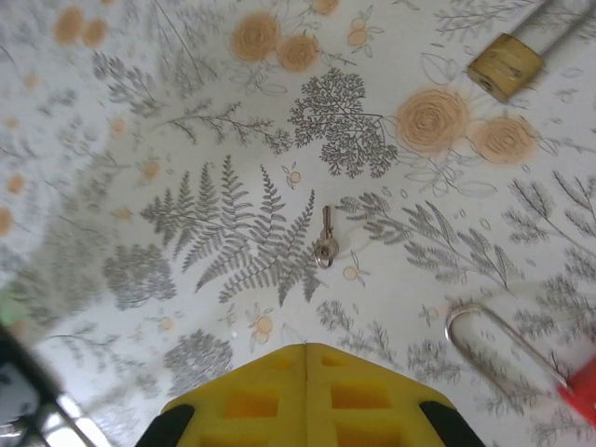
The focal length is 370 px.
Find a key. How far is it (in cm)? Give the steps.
Pixel: (326, 249)
Opposite edges: (326, 206), (326, 267)
Span in pixels = 267 - 206 = 61 px
True span ≈ 3.9 cm
Depth = focal length * true span / span in pixels = 370 * 3.9 / 61 = 23.7 cm
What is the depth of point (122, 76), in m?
0.317
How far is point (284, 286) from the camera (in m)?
0.238
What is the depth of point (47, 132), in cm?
34.4
